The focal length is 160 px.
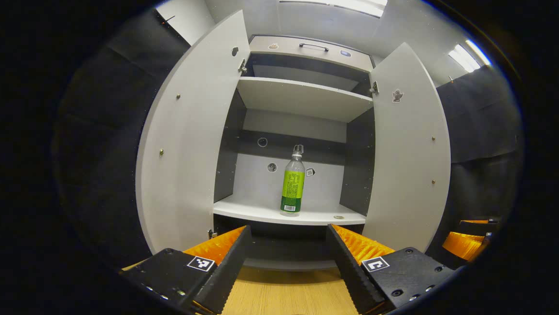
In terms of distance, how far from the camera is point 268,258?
1.390ft

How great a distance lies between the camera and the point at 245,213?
38.5cm

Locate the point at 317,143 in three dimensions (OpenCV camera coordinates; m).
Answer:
(0.165, -0.068, 0.663)

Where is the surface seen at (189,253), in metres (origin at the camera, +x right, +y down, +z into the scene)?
(-0.069, 0.078, 0.078)

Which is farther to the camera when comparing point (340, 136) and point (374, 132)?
point (340, 136)

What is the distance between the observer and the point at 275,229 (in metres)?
0.632

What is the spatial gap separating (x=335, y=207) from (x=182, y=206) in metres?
0.547

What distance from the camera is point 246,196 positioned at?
0.644m

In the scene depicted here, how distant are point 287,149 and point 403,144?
45.3cm

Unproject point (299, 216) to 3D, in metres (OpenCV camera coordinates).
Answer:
(0.054, 0.193, 0.423)

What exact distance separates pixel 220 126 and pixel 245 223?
1.598 ft

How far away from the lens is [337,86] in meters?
0.608

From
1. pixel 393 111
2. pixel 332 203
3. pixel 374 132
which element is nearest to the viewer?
pixel 393 111

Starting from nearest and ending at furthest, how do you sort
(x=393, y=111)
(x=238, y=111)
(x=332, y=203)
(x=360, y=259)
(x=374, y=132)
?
(x=360, y=259)
(x=393, y=111)
(x=374, y=132)
(x=238, y=111)
(x=332, y=203)

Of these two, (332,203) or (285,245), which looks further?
(332,203)

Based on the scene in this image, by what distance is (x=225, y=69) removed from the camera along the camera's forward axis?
292 mm

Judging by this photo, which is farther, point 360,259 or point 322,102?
point 322,102

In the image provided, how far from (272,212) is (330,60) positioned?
619mm

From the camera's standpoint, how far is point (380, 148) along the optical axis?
1.267ft

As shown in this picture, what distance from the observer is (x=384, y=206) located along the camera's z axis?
324 millimetres

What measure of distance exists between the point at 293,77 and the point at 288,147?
0.353 metres

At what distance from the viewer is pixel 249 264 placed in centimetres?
37.1

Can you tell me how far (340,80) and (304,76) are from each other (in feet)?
0.506
